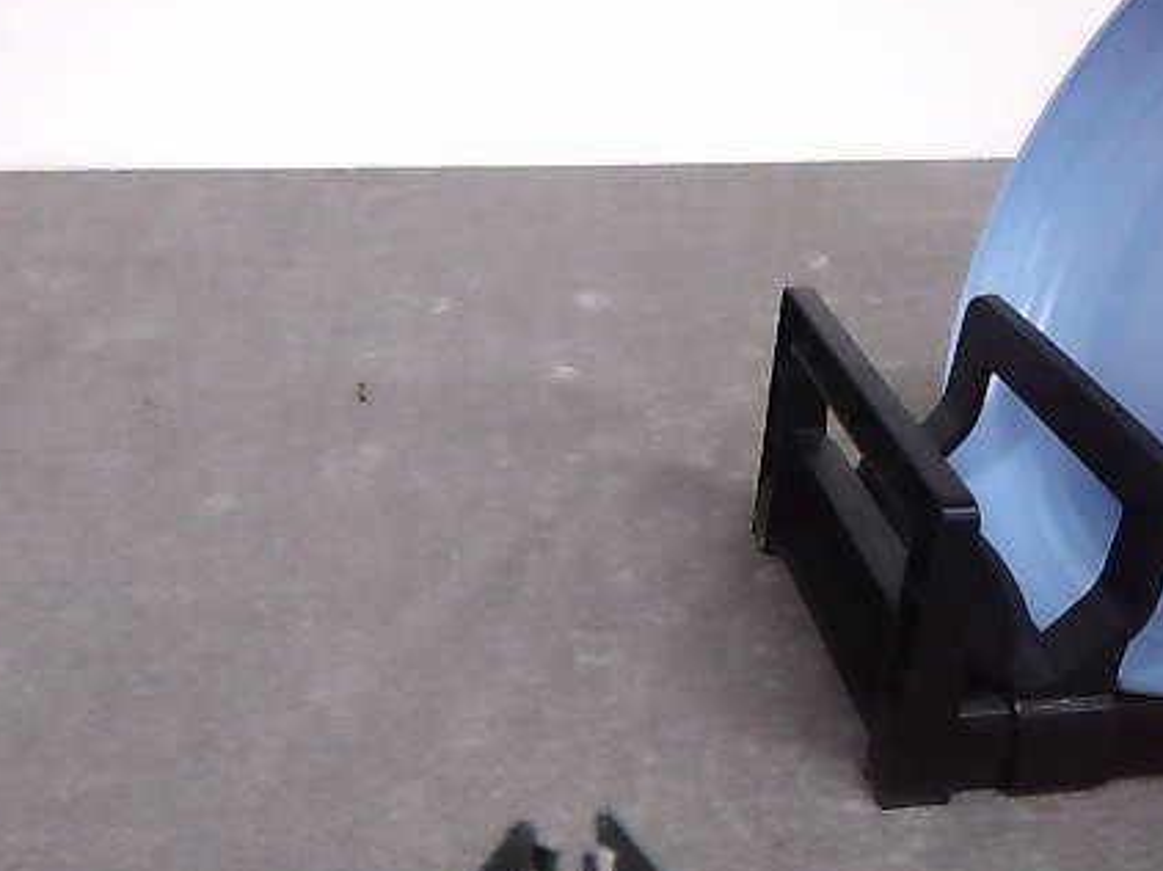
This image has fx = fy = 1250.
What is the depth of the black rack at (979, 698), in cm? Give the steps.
Real span ≈ 9.7 cm
Opposite edges: (1083, 370), (1083, 786)
Apparent span = 786 − 370 = 416 px
Distance = focal length × real span ÷ apparent span = 1250 × 9.7 ÷ 416 = 29.1 cm
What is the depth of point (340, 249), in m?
0.589
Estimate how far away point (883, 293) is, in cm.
54.5
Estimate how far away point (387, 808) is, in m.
0.285
